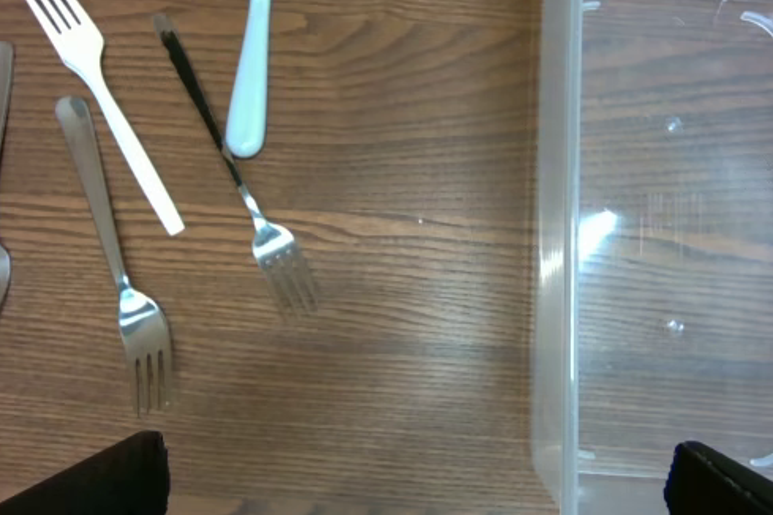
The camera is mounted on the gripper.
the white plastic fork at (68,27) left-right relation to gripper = left
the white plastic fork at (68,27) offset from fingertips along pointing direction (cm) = 26
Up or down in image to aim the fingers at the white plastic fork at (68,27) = up
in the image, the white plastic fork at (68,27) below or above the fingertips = above
